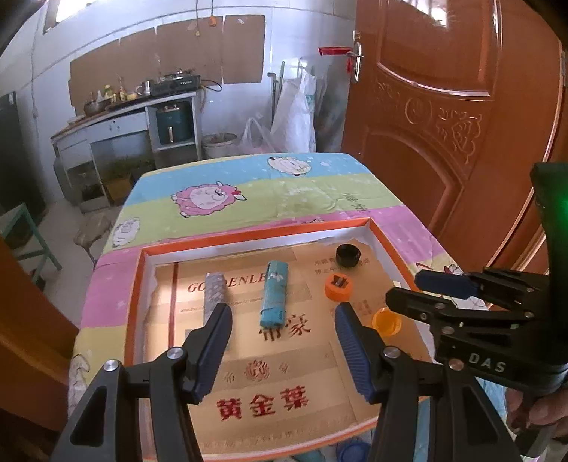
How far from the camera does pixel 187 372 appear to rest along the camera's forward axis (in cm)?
6.5

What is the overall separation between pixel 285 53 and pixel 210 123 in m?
0.891

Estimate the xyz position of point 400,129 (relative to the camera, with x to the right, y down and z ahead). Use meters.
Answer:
(0.385, -0.344, 0.644)

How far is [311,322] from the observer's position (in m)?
0.207

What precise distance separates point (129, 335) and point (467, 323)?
0.256 m

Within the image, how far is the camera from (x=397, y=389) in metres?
0.052

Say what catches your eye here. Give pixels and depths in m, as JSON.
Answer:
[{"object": "black cap", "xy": [349, 255], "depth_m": 0.268}, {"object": "striped cartoon-sheep cloth", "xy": [250, 188], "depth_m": 0.405}, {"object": "brown door", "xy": [456, 117], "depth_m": 0.421}, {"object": "grey patterned lighter", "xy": [215, 295], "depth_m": 0.206}, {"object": "teal lighter", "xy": [274, 293], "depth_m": 0.219}, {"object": "orange-rimmed shallow box", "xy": [250, 235], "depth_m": 0.267}]

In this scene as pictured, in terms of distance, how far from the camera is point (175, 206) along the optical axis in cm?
36.1

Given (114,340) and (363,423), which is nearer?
(363,423)

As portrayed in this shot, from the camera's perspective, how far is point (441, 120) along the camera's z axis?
473 mm

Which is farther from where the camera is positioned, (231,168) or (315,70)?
(315,70)

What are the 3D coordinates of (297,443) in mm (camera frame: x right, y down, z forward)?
(11, 165, 122)

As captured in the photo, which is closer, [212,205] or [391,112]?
[212,205]

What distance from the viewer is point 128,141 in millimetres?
1434

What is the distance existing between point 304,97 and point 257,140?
377mm

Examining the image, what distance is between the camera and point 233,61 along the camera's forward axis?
1.476 m

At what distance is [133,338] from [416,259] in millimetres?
358

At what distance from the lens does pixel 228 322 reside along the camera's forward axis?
109 mm
